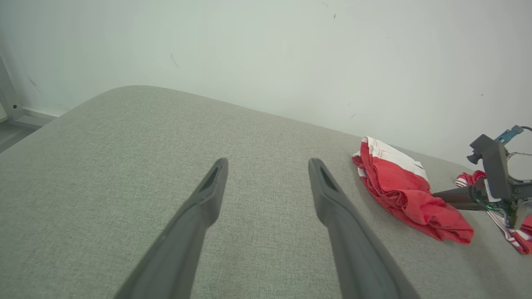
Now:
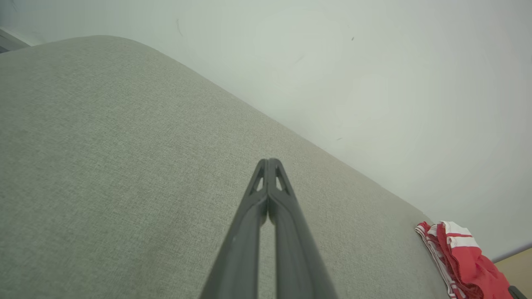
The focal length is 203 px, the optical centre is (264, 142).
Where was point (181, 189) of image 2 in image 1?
hidden
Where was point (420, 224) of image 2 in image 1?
[461, 176]
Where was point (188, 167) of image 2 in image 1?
hidden
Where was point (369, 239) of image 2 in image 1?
hidden
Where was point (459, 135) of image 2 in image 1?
[478, 75]
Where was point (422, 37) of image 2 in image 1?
out of view
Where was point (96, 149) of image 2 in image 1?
[132, 182]
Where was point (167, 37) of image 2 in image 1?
[167, 73]
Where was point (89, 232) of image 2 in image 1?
[143, 249]
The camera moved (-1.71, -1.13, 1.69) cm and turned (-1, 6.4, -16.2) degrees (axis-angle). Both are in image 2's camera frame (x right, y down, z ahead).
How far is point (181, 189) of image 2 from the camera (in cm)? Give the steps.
Match in image 1: hidden, so can't triangulate
Depth by eye ~ 20.6 cm
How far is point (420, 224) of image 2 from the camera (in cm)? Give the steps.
Match in image 1: (461, 176)
Lens distortion: too large to triangulate
Depth by eye ~ 46.3 cm
